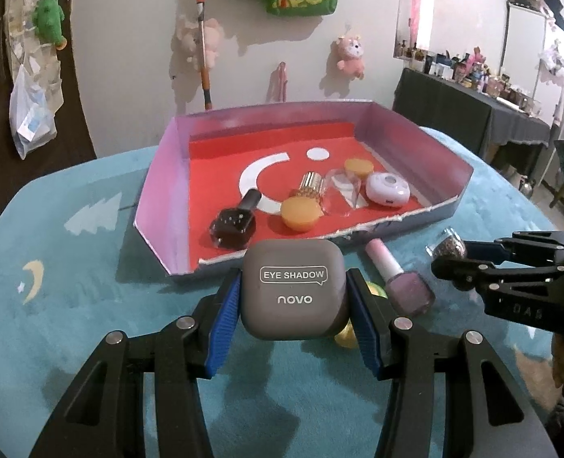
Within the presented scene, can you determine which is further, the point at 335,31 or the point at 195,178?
the point at 335,31

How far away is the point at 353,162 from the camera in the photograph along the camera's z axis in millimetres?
293

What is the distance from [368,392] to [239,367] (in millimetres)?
86

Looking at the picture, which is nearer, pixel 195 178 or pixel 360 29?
pixel 195 178

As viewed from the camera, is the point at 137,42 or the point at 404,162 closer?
the point at 404,162

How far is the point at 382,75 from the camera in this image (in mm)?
1186

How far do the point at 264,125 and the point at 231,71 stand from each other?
0.924 m

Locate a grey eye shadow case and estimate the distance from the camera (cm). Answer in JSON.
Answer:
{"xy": [293, 277], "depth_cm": 10.7}

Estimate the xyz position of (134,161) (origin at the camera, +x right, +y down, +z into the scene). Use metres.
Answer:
(-0.238, -0.103, 0.341)

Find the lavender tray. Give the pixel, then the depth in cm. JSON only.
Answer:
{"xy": [161, 179], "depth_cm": 21.4}

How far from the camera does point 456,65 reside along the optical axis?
1.051m

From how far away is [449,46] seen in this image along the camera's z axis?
1078 millimetres

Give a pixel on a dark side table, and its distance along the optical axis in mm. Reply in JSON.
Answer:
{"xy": [477, 114], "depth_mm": 789}

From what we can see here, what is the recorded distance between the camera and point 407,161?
1.025ft

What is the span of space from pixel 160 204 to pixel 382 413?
23.3 cm

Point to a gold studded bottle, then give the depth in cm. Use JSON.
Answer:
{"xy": [311, 185], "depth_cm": 24.8}

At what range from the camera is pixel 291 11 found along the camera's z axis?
769 millimetres

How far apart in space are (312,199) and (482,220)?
226 mm

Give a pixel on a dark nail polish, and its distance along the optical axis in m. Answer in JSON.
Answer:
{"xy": [234, 224], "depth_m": 0.207}

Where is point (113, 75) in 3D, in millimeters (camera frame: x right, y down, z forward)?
(-825, -710, 829)

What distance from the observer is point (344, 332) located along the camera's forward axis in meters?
0.141

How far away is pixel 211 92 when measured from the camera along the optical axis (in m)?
1.047
